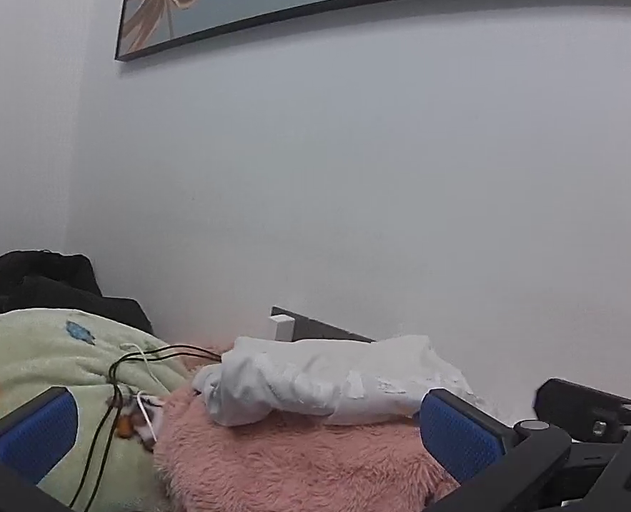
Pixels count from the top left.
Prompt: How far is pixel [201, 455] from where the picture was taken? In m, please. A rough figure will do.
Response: 0.51 m

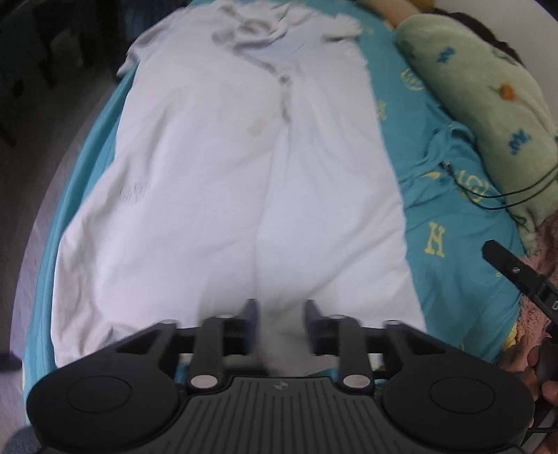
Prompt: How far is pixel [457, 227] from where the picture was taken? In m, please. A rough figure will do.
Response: 0.33 m

